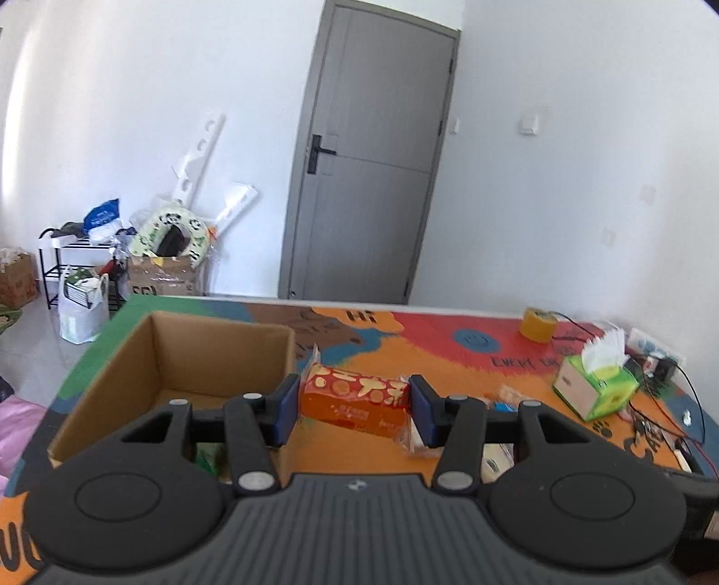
Measured from the camera, the point at (x=544, y=347) is 0.6 m away.
The distance separating the point at (x=544, y=347) and the point at (x=293, y=236) is roughly 1.6 m.
Between the point at (x=241, y=373) and the point at (x=162, y=225), the distance is 1.4 m.
Looking through the camera, the point at (x=208, y=98) is about 1.5 m away.
From where the picture was taken, the point at (x=241, y=373) is about 0.3 m away.
Along the camera's viewing axis, the point at (x=293, y=236) is 1.9 m out.
